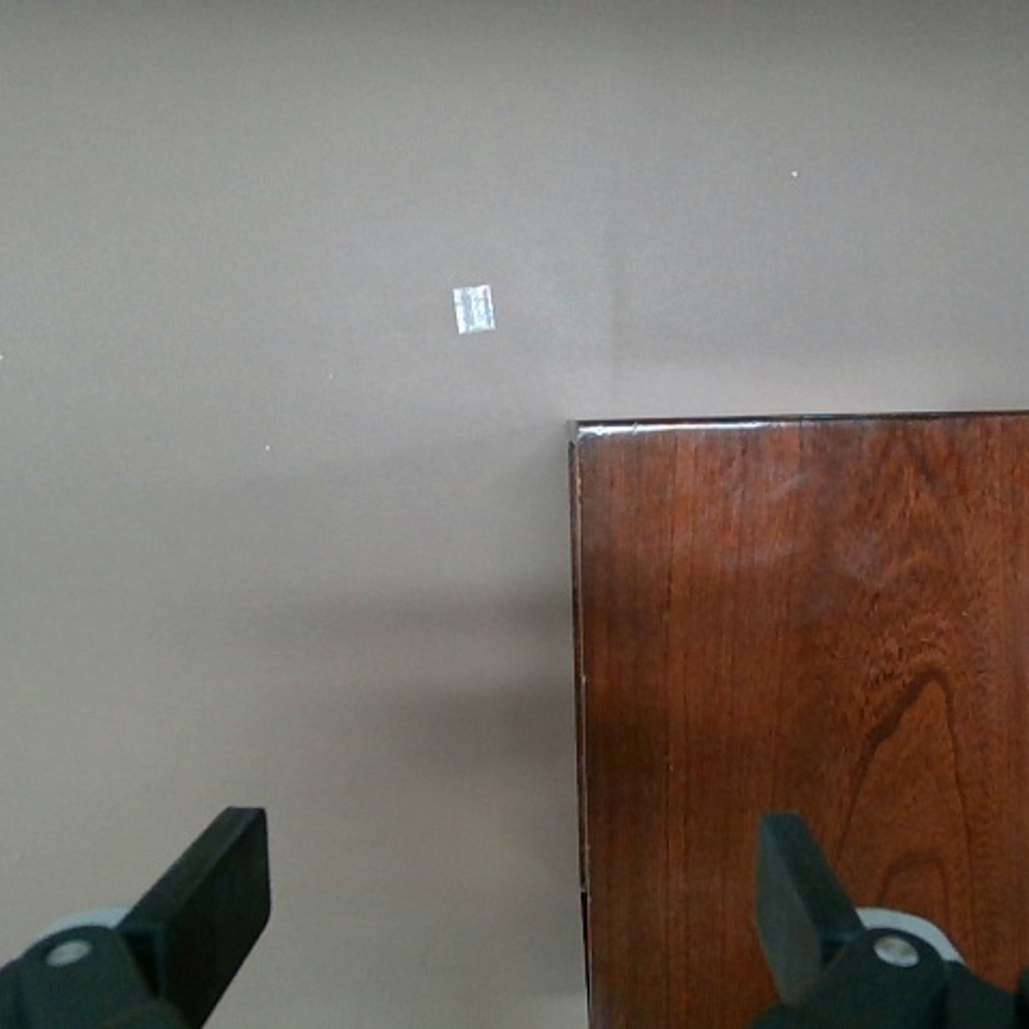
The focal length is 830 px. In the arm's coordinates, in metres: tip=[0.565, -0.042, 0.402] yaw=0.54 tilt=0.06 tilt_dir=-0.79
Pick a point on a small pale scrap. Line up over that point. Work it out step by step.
Small pale scrap: at (470, 299)
Where the gripper would land: (542, 528)
Gap right in the image ≈ -0.044 m
Gap up in the image ≈ 0.154 m
Image right, in the arm's axes = (cos(yaw), sin(yaw)) = (cos(0.54), sin(0.54)) = (0.858, 0.514)
Image up, in the arm's axes = (-sin(yaw), cos(yaw)) = (-0.514, 0.858)
Move = gap right * image right + gap up * image up = -0.044 * (0.858, 0.514) + 0.154 * (-0.514, 0.858) = (-0.117, 0.110) m
Goal = tip + move = (0.565, -0.042) + (-0.117, 0.110) = (0.448, 0.068) m
Length of the move = sqrt((-0.117)^2 + 0.110^2) = 0.161 m
Lined up already (within 0.02 m)? 0.161 >= 0.02, so no
